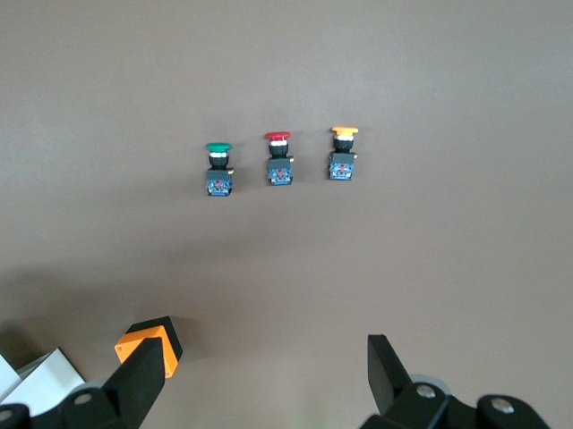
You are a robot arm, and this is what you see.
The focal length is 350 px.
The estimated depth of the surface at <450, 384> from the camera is 25 inches.
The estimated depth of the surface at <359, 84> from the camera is 20 inches.
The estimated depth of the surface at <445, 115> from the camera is 21 inches.
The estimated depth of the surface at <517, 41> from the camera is 20 inches.
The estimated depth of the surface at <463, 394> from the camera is 26 inches.
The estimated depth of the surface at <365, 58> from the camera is 20 inches.
